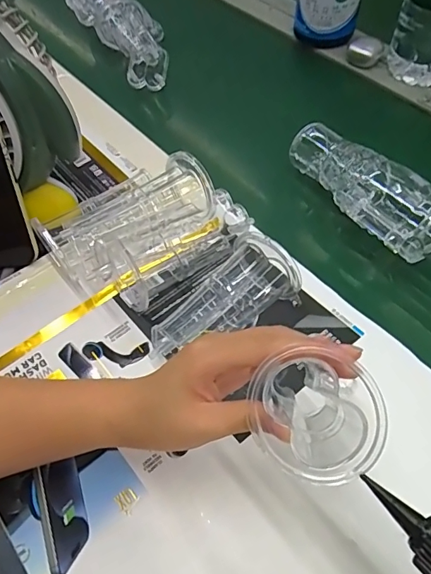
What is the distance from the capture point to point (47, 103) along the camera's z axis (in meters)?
0.422

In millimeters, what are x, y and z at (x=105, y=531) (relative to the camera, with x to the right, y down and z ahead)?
(-81, 180, 332)

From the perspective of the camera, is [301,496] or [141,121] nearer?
[301,496]

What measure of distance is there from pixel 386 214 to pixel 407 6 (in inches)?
12.78

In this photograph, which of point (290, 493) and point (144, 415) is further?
point (290, 493)

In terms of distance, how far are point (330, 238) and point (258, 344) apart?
0.968 feet

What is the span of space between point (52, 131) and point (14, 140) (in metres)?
0.044

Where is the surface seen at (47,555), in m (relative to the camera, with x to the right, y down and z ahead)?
(-0.121, 0.192, 0.322)

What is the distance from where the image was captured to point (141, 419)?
28.7 cm

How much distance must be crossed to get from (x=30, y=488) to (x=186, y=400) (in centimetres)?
17.1

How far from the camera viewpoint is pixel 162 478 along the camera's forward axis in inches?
13.79

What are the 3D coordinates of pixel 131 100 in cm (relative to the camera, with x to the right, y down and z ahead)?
(-11.7, -25.7, 64.5)

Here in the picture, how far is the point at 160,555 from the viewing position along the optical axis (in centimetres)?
32.6

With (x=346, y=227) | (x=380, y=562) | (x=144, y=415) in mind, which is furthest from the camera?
(x=346, y=227)

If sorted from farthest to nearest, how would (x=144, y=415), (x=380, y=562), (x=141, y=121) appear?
(x=141, y=121) > (x=380, y=562) > (x=144, y=415)

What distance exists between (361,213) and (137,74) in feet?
1.215

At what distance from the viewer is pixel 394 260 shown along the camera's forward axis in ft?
1.593

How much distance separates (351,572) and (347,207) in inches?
11.79

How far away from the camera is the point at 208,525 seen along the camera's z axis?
0.335 meters

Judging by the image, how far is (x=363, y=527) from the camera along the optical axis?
1.095 feet

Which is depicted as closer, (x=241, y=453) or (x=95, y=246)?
(x=241, y=453)

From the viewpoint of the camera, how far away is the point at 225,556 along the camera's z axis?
0.325m

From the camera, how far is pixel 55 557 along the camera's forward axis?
0.320m
